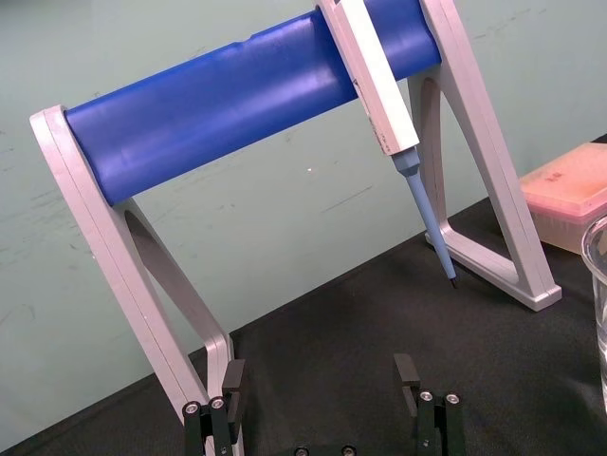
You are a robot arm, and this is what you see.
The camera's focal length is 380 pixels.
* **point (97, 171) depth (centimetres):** 26.1
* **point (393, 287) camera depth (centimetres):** 37.4
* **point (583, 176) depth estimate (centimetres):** 31.0
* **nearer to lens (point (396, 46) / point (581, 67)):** point (396, 46)
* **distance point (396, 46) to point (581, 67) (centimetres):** 73.0
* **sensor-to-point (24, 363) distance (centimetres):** 66.7
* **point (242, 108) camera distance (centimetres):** 26.3
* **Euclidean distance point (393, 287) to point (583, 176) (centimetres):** 18.8
